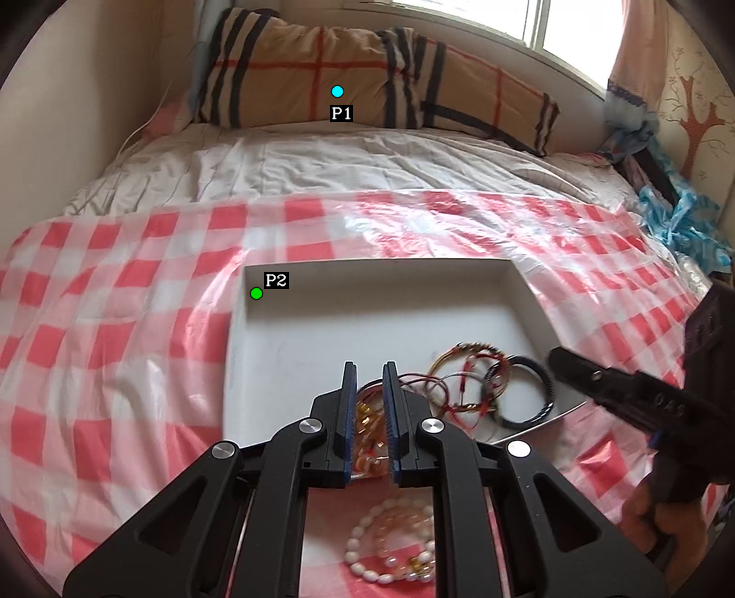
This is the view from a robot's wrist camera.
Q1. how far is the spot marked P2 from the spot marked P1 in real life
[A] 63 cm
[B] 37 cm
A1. [A]

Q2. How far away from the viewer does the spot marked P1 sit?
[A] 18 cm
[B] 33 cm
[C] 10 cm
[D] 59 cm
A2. [D]

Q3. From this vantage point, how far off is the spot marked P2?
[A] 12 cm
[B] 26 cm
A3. [B]

